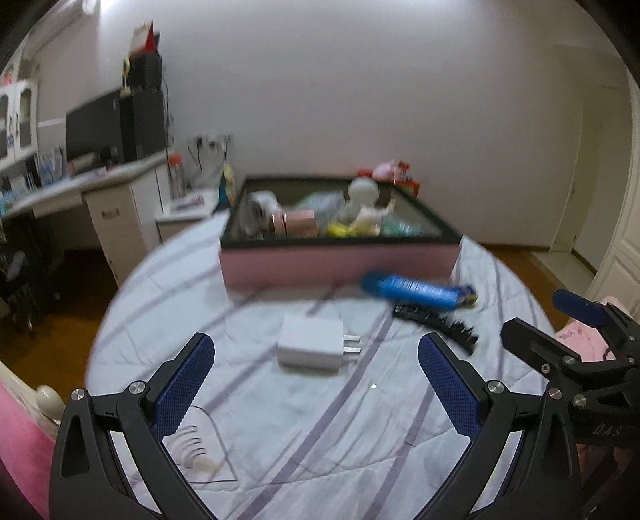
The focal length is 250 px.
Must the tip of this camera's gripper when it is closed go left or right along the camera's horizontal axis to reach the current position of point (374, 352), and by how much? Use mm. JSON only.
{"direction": "right", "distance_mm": 51}

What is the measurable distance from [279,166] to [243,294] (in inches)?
49.52

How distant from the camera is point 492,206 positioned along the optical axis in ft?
5.433

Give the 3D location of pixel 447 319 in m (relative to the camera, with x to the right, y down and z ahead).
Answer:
(0.133, 0.056, 0.215)

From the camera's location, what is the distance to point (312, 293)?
0.251m

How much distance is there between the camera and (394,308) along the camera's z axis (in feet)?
0.760

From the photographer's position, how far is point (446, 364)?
80 millimetres

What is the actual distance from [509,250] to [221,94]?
9.094ft

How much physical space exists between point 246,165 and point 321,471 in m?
1.446

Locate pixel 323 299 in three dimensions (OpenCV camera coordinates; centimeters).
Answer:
(0.9, 3.5, 24.4)

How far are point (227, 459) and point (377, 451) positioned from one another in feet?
0.310

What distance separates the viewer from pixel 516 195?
1.614 meters

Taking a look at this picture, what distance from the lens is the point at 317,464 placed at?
113mm

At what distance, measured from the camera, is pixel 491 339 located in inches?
7.72

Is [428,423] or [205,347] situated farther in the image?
[428,423]

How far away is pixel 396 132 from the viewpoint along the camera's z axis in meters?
1.291

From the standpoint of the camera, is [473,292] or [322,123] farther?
[322,123]

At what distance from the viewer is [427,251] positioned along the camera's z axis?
0.863ft

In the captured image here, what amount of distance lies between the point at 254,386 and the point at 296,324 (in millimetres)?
59

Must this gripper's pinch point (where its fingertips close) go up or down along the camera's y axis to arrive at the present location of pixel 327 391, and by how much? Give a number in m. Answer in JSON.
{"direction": "down", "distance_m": 0.056}

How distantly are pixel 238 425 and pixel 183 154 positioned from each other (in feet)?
4.857

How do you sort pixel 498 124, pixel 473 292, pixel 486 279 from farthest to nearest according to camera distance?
pixel 498 124, pixel 486 279, pixel 473 292

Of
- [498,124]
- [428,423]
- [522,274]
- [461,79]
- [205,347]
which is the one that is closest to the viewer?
[205,347]

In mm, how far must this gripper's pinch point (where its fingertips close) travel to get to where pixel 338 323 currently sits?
68

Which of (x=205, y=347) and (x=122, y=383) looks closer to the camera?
(x=205, y=347)

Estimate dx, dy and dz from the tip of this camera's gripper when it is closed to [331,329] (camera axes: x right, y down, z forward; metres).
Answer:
(0.013, 0.017, 0.058)

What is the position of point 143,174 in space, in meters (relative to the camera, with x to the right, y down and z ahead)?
(-0.770, -0.401, 0.861)
